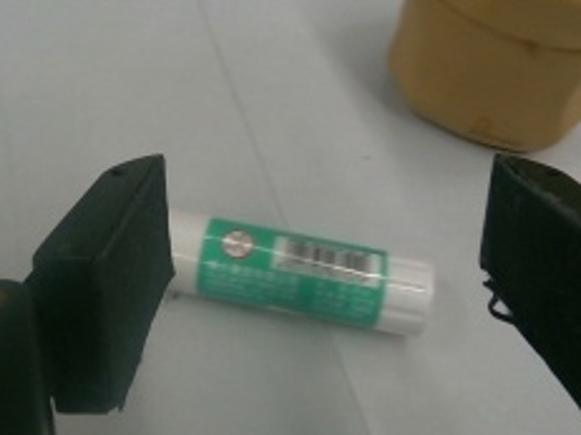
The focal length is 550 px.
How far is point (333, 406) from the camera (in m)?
0.167
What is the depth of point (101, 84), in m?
0.233
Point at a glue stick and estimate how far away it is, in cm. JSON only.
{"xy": [250, 265], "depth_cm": 16.5}
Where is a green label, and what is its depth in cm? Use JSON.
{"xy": [287, 270], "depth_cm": 16.4}
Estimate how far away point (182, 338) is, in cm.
17.7
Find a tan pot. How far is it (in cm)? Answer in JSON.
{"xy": [524, 6], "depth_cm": 16.0}
